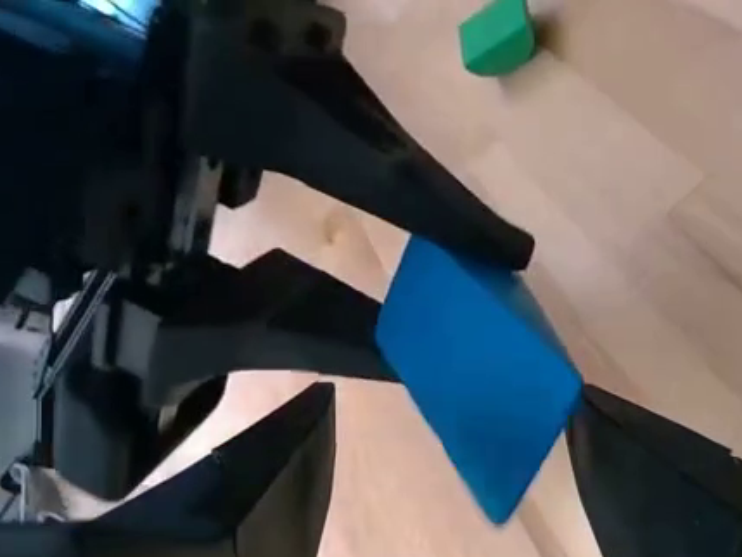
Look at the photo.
> The green block at column 495, row 33 stays put while the blue block at column 467, row 343 is moved to it. Is that move closer to the camera or farther from the camera?
farther
> Give the sideways direction in the photo in which the green block at column 495, row 33 must be moved to align with the gripper.
left
> is the gripper's straight-ahead path more than 3 centimeters wide of the blue block at column 467, row 343?
No.
> Measured from the green block at column 495, row 33, is the blue block at column 467, row 343 up or down in the camera frame?
down
